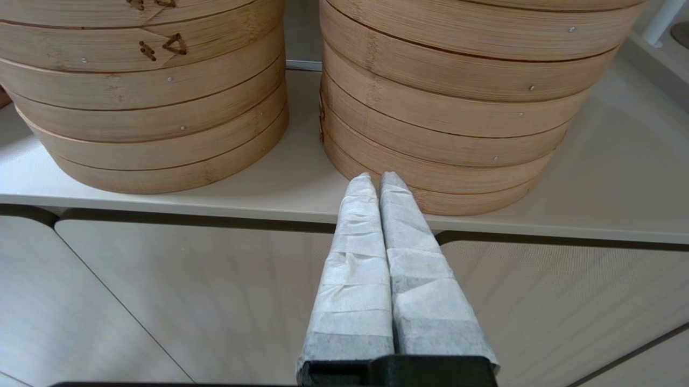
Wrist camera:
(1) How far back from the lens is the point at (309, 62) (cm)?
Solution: 50.3 cm
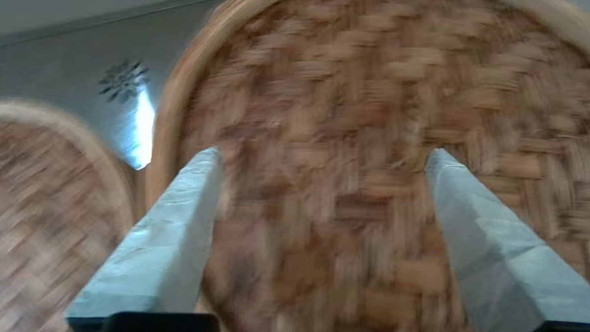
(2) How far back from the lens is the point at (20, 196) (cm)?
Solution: 23.4 cm
